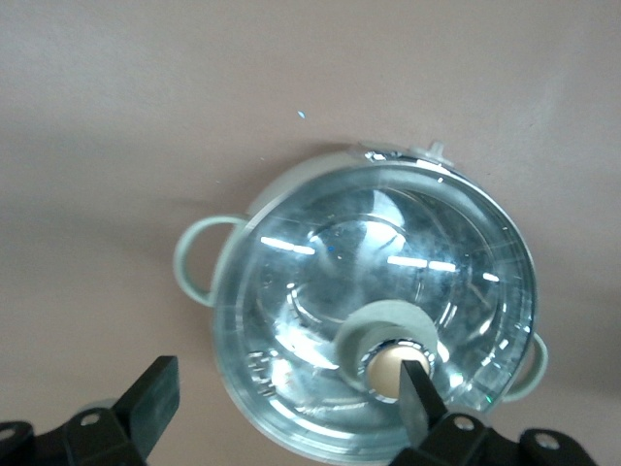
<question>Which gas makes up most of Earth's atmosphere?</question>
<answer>Nitrogen</answer>
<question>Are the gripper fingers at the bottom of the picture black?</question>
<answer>Yes, the gripper fingers are black.</answer>
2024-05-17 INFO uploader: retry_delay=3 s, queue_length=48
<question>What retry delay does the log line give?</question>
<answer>3 s</answer>
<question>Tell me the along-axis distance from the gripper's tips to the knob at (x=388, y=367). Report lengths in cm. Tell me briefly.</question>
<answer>Something like 5.2 cm.</answer>
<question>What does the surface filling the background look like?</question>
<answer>A plain, smooth beige surface</answer>
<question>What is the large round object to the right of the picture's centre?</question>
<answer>A pot with a clear lid</answer>
